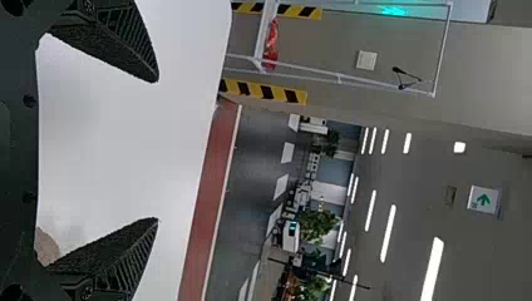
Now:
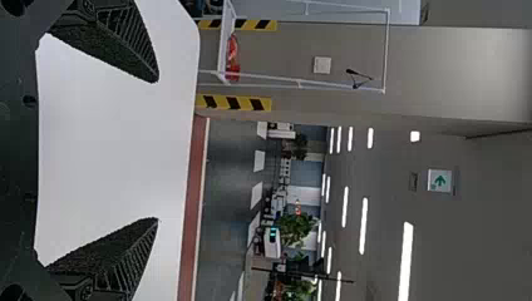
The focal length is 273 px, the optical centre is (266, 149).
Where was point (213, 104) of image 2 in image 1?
[247, 92]
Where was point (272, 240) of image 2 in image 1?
[292, 233]
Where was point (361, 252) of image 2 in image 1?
[382, 260]
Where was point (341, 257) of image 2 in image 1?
[360, 261]
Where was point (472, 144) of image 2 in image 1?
[529, 165]
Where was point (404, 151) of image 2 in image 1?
[445, 161]
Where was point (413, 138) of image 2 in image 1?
[457, 149]
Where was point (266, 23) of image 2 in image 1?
[311, 10]
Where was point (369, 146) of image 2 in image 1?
[405, 151]
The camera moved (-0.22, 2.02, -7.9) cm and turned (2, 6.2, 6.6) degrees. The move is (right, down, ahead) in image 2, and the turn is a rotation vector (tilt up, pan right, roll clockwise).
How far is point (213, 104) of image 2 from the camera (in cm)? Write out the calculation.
Match in image 1: (247, 92)
Lens distortion: small
Without the rotation = (247, 92) rotated by (-2, -6.2, -6.6) degrees = (211, 105)
Disparity in x = 211 - 213 = -2 px, too small to triangulate
Depth ~ 218.9 cm
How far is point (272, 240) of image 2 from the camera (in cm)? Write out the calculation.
Match in image 1: (292, 233)
Lens distortion: small
Without the rotation = (292, 233) rotated by (-2, -6.2, -6.6) degrees = (273, 241)
Disparity in x = 273 - 272 = 1 px, too small to triangulate
Depth ~ 728.4 cm
